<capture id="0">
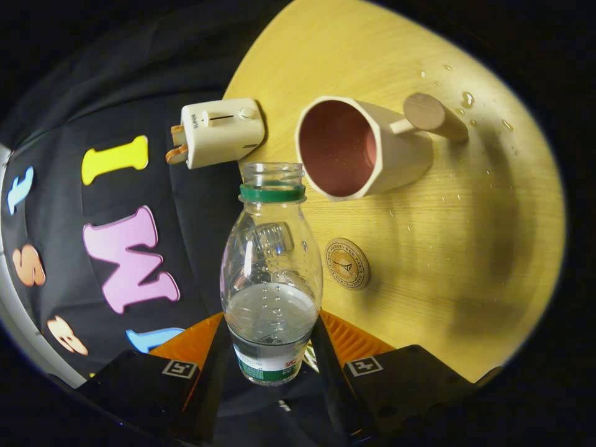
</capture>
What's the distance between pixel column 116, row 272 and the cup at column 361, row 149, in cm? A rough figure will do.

Around 76 cm.

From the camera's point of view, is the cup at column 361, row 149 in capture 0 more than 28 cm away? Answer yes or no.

no

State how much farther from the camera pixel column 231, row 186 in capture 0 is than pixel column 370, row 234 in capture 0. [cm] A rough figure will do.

Looks like 39 cm.

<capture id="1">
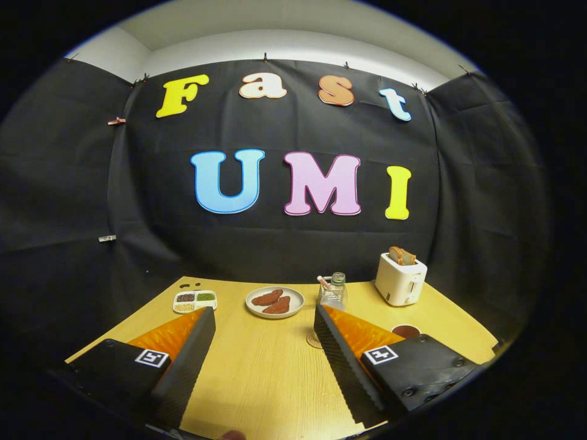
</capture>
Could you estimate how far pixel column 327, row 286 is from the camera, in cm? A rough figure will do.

The depth is 56 cm.

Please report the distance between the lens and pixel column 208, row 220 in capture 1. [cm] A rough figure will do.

It's 79 cm away.

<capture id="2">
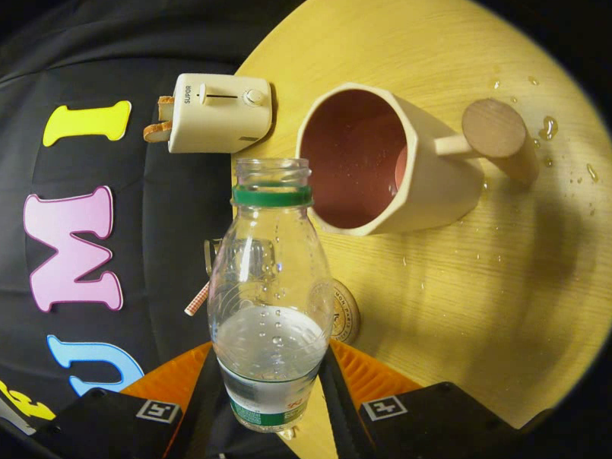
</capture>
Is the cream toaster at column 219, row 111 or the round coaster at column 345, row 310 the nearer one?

I'd say the round coaster.

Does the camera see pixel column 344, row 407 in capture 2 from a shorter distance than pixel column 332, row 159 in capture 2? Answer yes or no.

yes

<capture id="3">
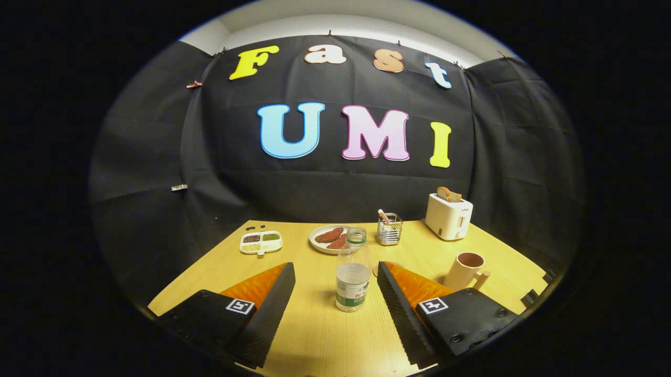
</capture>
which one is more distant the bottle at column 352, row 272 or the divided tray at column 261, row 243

The divided tray.

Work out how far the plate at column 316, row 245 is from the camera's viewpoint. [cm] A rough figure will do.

Its depth is about 54 cm.

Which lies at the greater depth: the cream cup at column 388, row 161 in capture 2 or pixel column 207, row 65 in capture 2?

Pixel column 207, row 65 in capture 2, by depth.

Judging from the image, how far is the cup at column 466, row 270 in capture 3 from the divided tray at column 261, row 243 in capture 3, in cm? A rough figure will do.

Just about 61 cm.

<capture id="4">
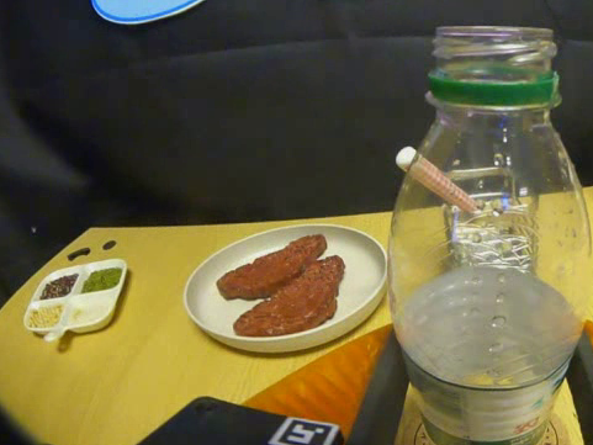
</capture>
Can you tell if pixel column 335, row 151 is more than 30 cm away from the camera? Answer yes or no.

yes

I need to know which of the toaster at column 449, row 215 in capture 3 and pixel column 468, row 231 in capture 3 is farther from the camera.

The more distant is pixel column 468, row 231 in capture 3.

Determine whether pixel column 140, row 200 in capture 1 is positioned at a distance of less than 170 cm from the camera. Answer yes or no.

yes

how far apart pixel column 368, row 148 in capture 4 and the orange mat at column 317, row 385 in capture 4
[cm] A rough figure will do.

47 cm

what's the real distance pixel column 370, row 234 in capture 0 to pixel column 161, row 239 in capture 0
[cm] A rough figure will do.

Just about 59 cm.

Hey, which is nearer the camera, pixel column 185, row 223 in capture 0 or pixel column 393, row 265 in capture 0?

Pixel column 393, row 265 in capture 0 is nearer.

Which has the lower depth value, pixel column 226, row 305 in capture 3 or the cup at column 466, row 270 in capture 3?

It looks like pixel column 226, row 305 in capture 3 is nearer.

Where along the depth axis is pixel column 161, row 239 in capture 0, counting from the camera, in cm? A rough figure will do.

About 54 cm from the camera.

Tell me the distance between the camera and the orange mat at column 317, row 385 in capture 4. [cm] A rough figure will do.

Roughly 12 cm from the viewpoint.

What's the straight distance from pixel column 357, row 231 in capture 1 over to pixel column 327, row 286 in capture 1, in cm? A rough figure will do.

It comes to 42 cm.

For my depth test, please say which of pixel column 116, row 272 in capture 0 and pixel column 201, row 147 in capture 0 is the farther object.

Pixel column 116, row 272 in capture 0 is further away.

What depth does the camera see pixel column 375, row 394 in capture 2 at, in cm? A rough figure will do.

It's 8 cm away.

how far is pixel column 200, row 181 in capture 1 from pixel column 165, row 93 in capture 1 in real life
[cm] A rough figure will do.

I'd say 69 cm.

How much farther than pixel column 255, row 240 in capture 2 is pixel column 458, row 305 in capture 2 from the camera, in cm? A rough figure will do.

By about 6 cm.

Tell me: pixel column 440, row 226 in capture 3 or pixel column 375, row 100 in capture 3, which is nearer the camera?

Pixel column 440, row 226 in capture 3 is in front.

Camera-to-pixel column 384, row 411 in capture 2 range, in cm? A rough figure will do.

It's roughly 6 cm from the lens.

